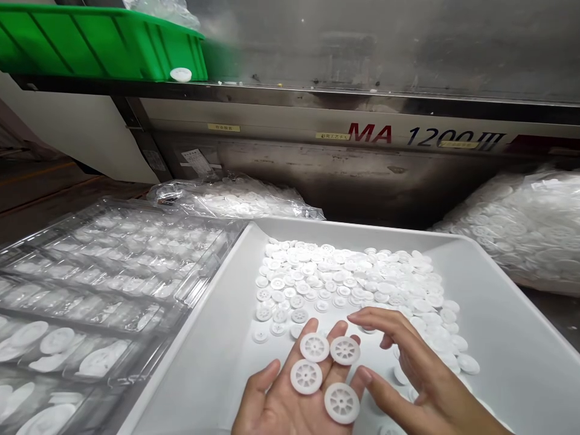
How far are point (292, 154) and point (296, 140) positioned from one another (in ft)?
0.141

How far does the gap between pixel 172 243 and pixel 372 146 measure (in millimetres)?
500

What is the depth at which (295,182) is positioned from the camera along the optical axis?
56.0cm

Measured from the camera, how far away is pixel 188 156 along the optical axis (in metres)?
0.508

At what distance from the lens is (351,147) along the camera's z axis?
0.444 m

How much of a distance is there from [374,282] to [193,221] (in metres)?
0.397

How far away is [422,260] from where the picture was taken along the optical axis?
1.394 ft

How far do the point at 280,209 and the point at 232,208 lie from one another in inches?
4.05

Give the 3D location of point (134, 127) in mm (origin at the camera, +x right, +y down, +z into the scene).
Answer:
(-369, -284, 465)

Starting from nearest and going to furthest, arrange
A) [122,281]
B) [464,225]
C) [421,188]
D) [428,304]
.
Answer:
[122,281]
[428,304]
[464,225]
[421,188]

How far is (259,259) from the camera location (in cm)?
41.8

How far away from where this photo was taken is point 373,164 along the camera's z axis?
46.7 centimetres

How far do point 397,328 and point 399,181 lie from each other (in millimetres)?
461

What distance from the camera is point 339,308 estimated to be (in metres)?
0.354

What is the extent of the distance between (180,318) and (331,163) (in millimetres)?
487

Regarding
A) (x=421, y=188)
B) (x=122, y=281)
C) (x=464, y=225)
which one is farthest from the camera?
(x=421, y=188)

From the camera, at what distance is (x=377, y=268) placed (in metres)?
0.418

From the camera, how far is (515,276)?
368 millimetres

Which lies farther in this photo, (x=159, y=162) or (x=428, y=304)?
(x=159, y=162)

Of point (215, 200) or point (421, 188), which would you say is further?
point (421, 188)

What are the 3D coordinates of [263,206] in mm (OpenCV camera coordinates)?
(-58, -34, 432)

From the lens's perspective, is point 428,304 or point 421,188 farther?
point 421,188

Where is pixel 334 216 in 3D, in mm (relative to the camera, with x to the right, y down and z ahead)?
(149, -4, 644)
